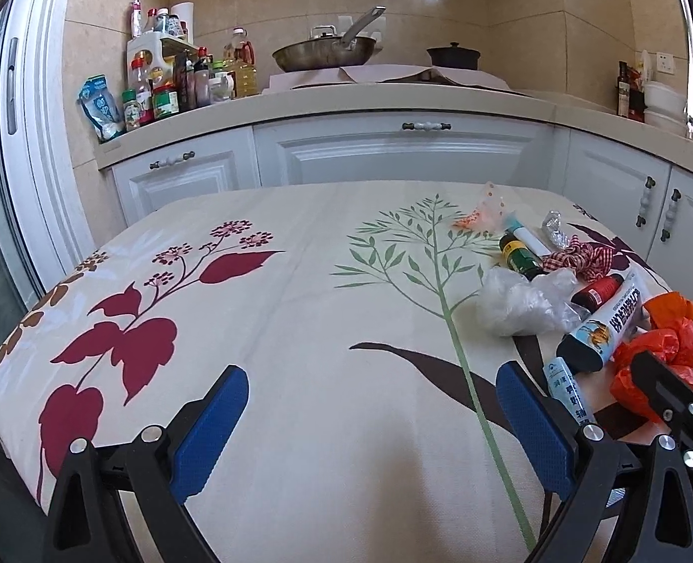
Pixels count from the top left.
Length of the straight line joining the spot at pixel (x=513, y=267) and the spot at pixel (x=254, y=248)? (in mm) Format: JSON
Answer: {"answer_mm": 248}
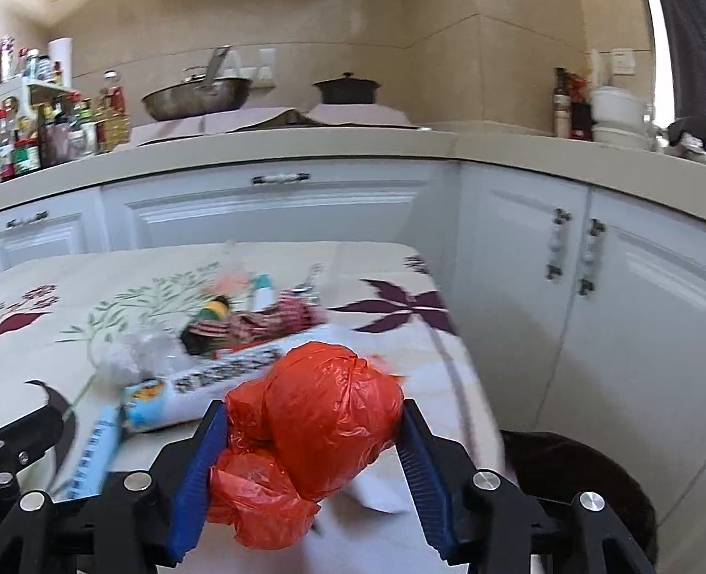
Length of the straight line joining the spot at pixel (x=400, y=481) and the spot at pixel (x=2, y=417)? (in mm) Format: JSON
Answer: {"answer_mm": 260}
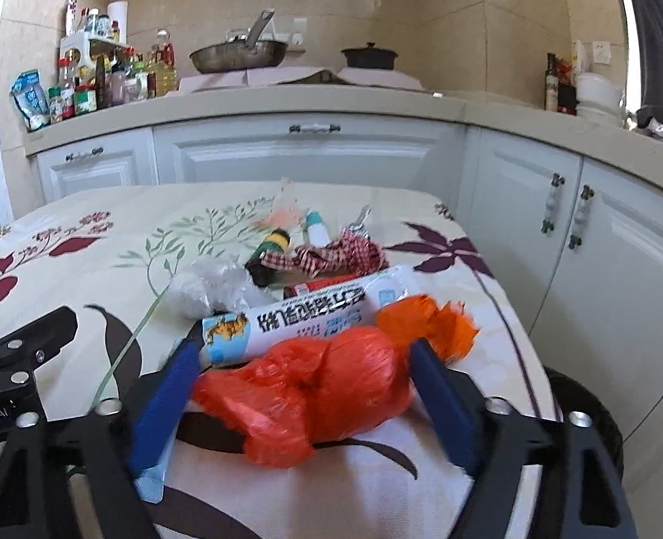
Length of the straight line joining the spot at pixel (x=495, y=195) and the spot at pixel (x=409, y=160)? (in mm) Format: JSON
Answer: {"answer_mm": 236}
